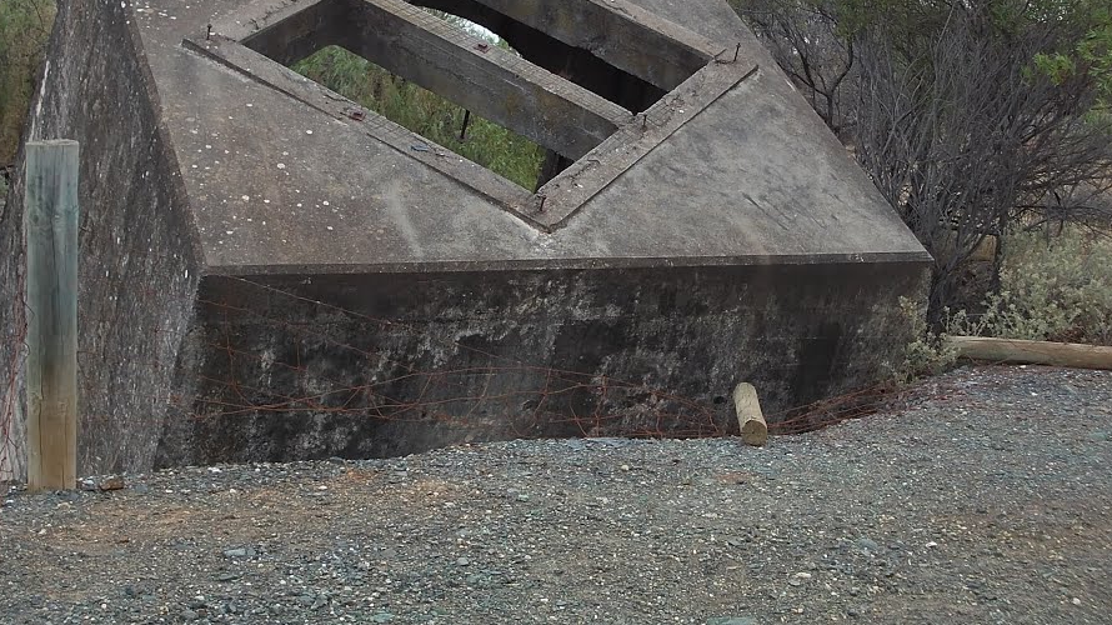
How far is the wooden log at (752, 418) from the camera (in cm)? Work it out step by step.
Endpoints: (743, 382), (757, 446)
Physical span ≈ 25.3 cm
Span in pixels = sqrt((757 - 743)^2 + (446 - 382)^2) = 66 px
Focal length ≈ 1370 px
Depth = focal length * physical span / span in pixels = 1370 * 25.3 / 66 = 525.2 cm
